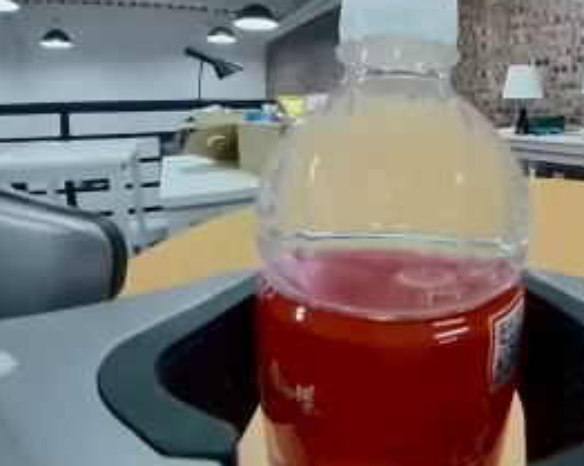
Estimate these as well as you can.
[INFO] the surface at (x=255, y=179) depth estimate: 0.88 meters.
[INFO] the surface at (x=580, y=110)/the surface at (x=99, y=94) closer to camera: The surface at (x=580, y=110).
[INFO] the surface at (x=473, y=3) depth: 2.00 meters.
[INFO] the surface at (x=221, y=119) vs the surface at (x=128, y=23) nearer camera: The surface at (x=221, y=119).
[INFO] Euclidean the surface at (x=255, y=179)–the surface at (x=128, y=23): 5.67 meters.
